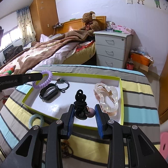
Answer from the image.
How far away from the viewer does the mauve bead at column 91, row 113 sit? Measure in cm. Use a full sentence.
The range from the camera to the mauve bead at column 91, row 113 is 10 centimetres.
Depth estimate for the tray at column 110, row 77, please. Measure in cm. Use a full sentence.
The camera sees the tray at column 110, row 77 at a depth of 23 centimetres.
Compare the depth of the charm at column 62, row 82 and the spot at pixel column 135, row 65; which is closer to the camera? Use a full sentence.
The nearer to the camera, of the charm at column 62, row 82 and the spot at pixel column 135, row 65, is the charm at column 62, row 82.
Is the spot at pixel column 74, row 61 nearer than 40 centimetres to the camera or not? (yes/no)
No
From the camera, how far is the spot at pixel column 67, row 88? Measure in cm. Use a full sentence.
The spot at pixel column 67, row 88 has a depth from the camera of 25 centimetres.
Along the viewing direction, how far away is the spot at pixel column 93, row 112? Measure in cm. Use a full sentence.
From where the picture was taken, the spot at pixel column 93, row 112 is about 10 centimetres away.
Which one is closer to the lens, the spot at pixel column 109, row 28 or the spot at pixel column 54, row 99, in this image? Use a full sentence.
In the depth comparison of the spot at pixel column 109, row 28 and the spot at pixel column 54, row 99, the closer one is the spot at pixel column 54, row 99.
